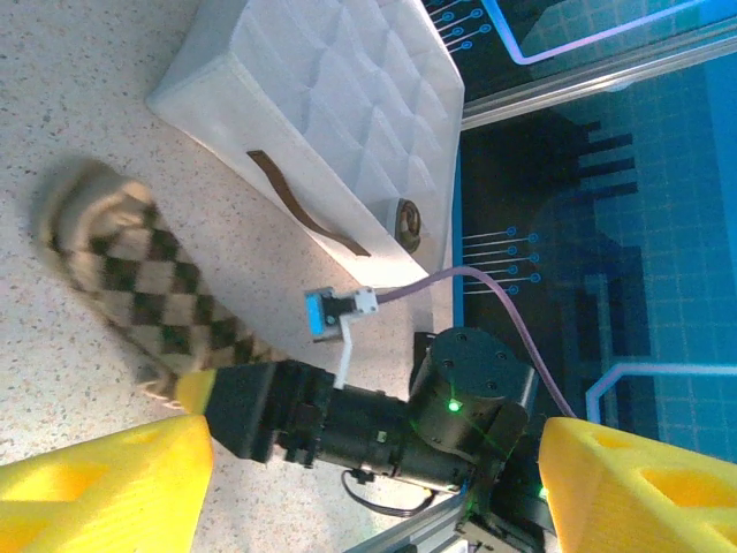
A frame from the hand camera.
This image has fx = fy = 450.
Find the distance between the surface at (393, 251) and the camera. Answer in centimeters. Leave out the unit.
=> 45.7
Okay, how far behind the surface at (510, 360) does the surface at (273, 480) sit? Answer in centimeters. Leave out the unit.
=> 14.0
Checking: how far is the surface at (713, 257) from my camera right now? Answer in centimeters. Leave out the unit.
=> 65.0
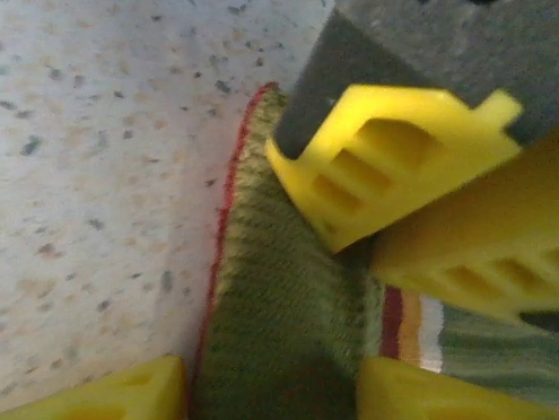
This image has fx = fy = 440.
Find the distance between the surface at (136, 265) and the camera. Answer in centimeters. Leave out the unit.
=> 9.2
Okay, how far behind the surface at (532, 285) does the surface at (267, 221) sit? Answer in centimeters. Leave out the unit.
=> 2.1
Checking: how far is the surface at (130, 413) from my camera right now? Answer in centimeters. Leave out the unit.
=> 6.6
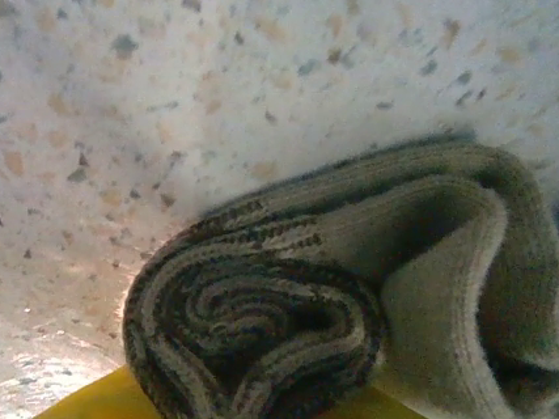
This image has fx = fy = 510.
Find the distance between the surface at (410, 414) and the camera. Answer in centimeters. Leave out the unit.
=> 7.0
Checking: how far is the surface at (155, 250) from my camera right now? Answer in centimeters. Leave out the unit.
=> 8.5
